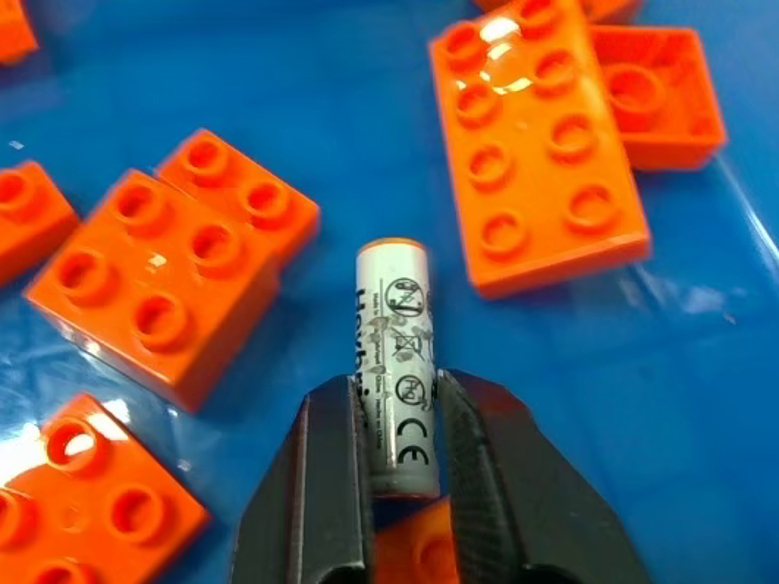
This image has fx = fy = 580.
Q: Compared to 3 centimeters, is the white battery wider?
A: nope
